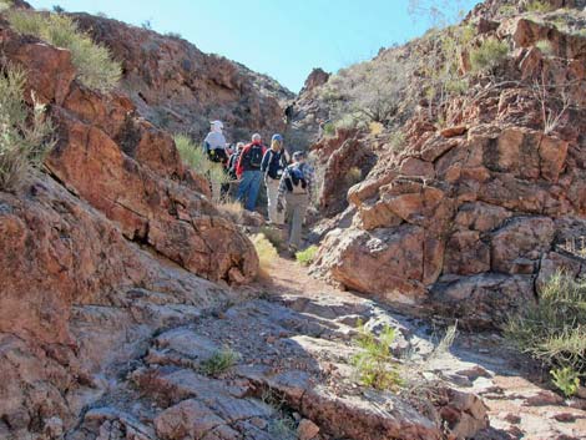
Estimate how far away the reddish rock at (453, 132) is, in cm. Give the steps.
Opposite edges: (439, 134), (467, 129)
Actual size ≈ 38.1 cm
Size in the image = √((467 − 439)² + (134 − 129)²) = 28 px
Focal length ≈ 530 px
Depth = focal length × actual size ÷ size in the image = 530 × 38.1 ÷ 28 = 721.2 cm
